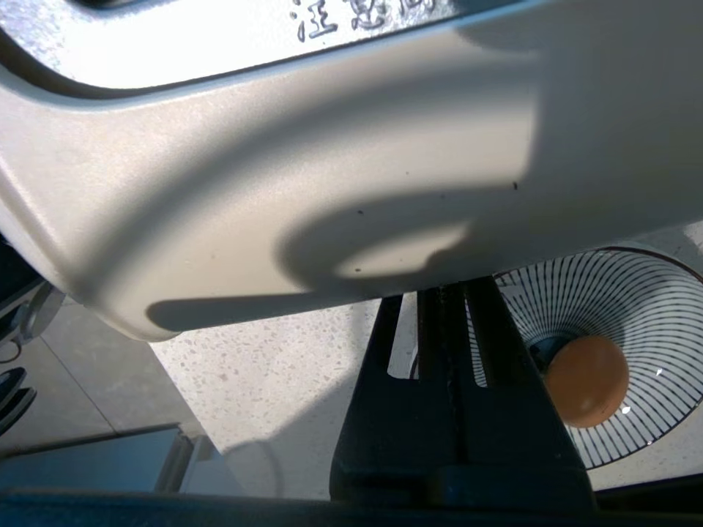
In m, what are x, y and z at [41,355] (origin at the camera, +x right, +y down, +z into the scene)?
(-0.866, 0.259, 1.404)

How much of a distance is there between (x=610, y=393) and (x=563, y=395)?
2.4cm

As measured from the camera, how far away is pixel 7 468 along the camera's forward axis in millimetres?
1552

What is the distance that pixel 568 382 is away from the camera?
25.1cm

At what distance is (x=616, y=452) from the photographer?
29.8 centimetres

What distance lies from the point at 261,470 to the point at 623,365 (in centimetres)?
26.1

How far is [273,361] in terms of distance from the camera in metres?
0.30

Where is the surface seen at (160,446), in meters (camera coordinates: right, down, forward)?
(-0.574, 0.556, 1.486)

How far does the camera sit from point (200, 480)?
4.757 ft

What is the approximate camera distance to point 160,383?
1449 millimetres

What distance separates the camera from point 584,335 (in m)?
0.26

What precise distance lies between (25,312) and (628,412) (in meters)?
0.74

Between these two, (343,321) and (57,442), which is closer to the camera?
(343,321)

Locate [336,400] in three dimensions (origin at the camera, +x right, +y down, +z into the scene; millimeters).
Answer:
(-9, 91, 317)

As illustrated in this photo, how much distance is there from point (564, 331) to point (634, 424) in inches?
3.62

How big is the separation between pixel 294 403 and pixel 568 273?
0.19 m

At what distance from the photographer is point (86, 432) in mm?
1536

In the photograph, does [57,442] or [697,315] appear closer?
[697,315]

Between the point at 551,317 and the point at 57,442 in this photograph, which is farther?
the point at 57,442

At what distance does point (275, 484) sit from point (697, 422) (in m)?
0.32

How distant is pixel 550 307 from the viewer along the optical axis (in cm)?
25.1
